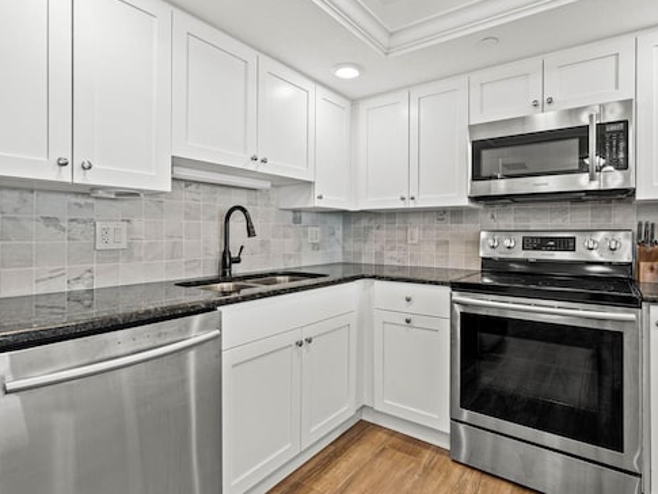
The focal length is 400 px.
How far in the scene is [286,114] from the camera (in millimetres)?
2253

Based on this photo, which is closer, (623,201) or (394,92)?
(623,201)

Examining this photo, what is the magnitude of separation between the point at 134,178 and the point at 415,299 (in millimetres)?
1481

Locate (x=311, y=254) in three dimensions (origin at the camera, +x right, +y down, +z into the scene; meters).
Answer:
(-0.12, 0.05, 2.93)

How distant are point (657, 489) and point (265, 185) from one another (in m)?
2.34

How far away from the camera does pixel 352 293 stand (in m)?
2.27

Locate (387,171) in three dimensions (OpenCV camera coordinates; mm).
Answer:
(399, -509, 2646)

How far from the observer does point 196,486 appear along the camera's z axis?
149 centimetres

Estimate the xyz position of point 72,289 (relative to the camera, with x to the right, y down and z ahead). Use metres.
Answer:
(-1.05, 0.17, 1.70)

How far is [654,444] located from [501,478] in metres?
0.68

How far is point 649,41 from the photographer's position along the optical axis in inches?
68.9

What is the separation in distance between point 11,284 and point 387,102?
2210 mm

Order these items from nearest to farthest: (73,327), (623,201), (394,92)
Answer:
(73,327) < (623,201) < (394,92)

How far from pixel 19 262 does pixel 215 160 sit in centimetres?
84

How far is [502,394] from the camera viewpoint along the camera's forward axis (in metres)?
1.88

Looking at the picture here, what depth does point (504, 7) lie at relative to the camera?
1.71 metres

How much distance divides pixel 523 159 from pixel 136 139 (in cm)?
188

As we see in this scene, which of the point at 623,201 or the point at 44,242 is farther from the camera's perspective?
the point at 623,201

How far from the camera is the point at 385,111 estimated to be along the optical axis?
2653 mm

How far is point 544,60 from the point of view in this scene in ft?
6.62

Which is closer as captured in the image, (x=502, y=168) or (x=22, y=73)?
(x=22, y=73)

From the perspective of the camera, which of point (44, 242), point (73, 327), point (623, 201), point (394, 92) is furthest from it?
point (394, 92)

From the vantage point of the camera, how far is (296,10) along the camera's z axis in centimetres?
170
